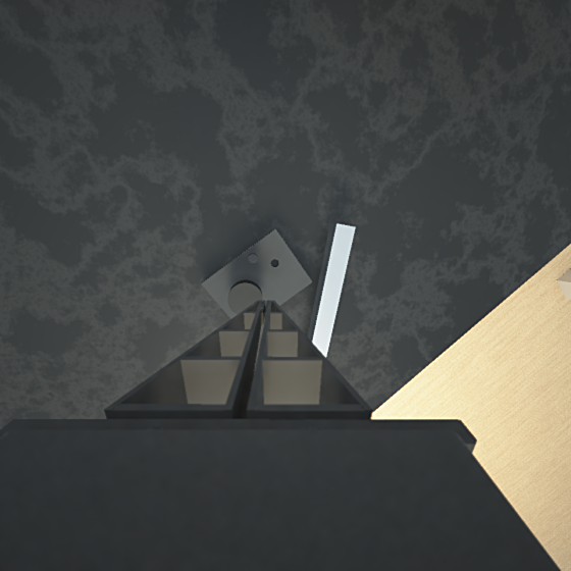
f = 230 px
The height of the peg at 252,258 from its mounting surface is 0.3 inches.
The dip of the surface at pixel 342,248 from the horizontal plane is 0°.
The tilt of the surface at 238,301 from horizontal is 0°.
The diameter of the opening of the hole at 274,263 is 0.3 inches.
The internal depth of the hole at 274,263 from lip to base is 0.3 inches.
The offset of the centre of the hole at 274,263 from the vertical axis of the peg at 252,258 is 0.9 inches.
